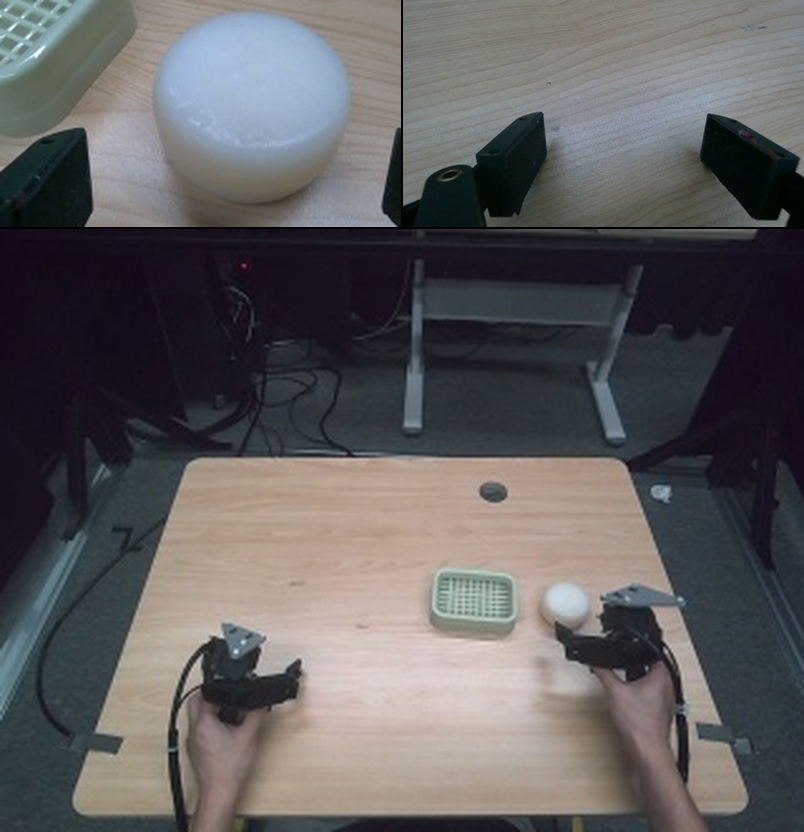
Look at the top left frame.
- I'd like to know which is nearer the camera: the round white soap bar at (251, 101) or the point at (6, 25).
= round white soap bar at (251, 101)
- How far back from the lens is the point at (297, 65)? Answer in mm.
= 125
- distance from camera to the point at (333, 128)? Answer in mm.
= 118
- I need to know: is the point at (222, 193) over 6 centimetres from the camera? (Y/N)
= Y.
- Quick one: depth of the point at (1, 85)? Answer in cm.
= 13.4
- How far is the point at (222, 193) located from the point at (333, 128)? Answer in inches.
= 1.6
